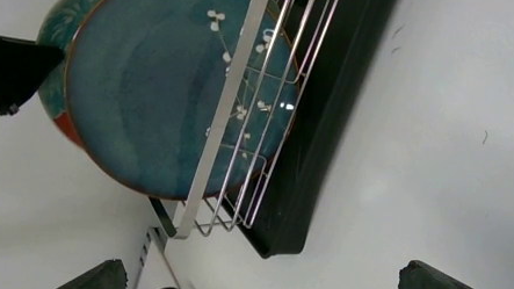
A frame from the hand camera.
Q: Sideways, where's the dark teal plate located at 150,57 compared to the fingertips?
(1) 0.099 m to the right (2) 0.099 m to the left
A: (2) 0.099 m to the left
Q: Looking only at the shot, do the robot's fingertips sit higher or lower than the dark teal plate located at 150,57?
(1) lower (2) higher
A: (1) lower
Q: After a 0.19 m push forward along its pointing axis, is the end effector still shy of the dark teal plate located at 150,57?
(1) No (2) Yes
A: (2) Yes
